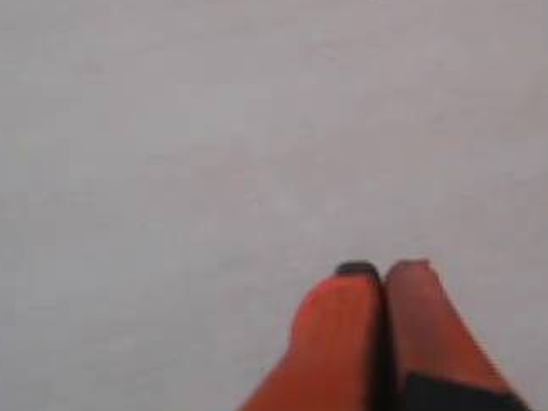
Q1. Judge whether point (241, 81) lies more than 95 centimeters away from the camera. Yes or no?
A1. no

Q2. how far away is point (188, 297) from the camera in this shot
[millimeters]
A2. about 343 millimeters

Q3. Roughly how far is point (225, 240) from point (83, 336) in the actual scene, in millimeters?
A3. about 64 millimeters

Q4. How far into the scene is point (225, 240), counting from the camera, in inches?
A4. about 14.0 inches

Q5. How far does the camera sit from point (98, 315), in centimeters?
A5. about 33.9 centimeters

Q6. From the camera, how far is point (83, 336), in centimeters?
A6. about 33.6 centimeters

